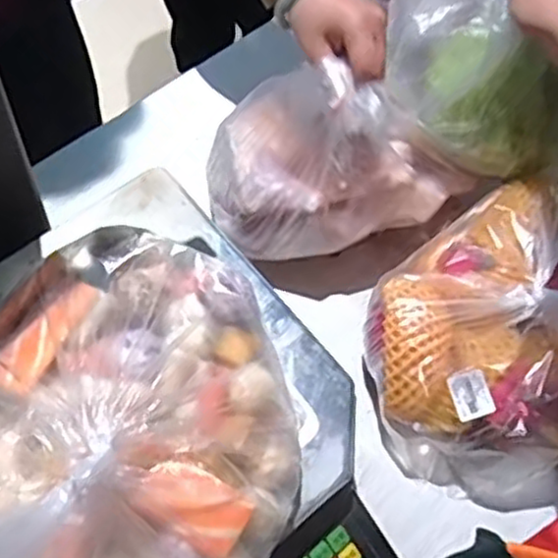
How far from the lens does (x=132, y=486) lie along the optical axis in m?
0.414

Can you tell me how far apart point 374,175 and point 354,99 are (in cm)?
8.4

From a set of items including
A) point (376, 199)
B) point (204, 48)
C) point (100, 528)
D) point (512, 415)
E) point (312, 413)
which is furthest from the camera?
point (204, 48)

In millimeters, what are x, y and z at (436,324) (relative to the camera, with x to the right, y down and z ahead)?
(136, 39, 643)

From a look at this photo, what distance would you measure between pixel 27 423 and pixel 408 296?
1.141 ft

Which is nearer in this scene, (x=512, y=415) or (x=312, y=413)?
(x=312, y=413)

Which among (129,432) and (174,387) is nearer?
(129,432)

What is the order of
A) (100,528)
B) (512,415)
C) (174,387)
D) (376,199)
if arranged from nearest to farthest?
(100,528) → (174,387) → (512,415) → (376,199)

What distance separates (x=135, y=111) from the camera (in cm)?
82.7

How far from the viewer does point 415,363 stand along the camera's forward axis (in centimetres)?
63.4

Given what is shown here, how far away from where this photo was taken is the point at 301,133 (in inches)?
27.31

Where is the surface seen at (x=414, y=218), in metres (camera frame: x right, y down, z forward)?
(0.133, -0.060, 0.734)

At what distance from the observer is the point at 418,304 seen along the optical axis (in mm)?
648

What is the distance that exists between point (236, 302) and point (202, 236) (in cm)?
9.7

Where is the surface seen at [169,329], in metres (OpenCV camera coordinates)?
(-0.073, 0.034, 0.486)

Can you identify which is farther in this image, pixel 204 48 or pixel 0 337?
pixel 204 48

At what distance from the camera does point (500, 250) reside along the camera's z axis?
0.662m

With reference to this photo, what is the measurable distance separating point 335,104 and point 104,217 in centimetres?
21.4

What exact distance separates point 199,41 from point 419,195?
0.809m

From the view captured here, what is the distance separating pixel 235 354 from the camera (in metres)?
0.520

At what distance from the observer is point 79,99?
110.4cm

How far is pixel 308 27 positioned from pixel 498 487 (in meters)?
0.437

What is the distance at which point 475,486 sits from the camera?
0.675 meters
